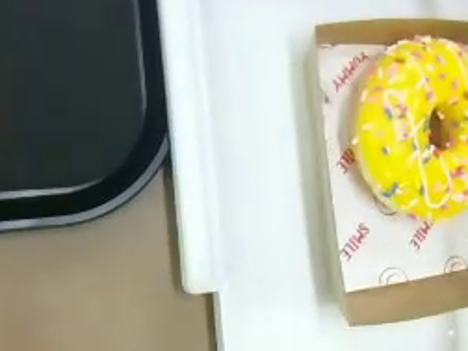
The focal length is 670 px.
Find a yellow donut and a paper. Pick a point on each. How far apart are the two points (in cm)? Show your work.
Yellow donut: at (403, 132), depth ≈ 30.4 cm
Paper: at (387, 247), depth ≈ 34.0 cm
Difference in the image plane ≈ 5.7 cm
Depth difference = 34.0 - 30.4 = 3.6 cm
Distance = √(difference in the image plane² + depth difference²) = √(5.7² + 3.6²) = 6.7 cm
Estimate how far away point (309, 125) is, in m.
0.327
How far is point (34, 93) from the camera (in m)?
0.296
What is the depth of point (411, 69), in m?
0.306
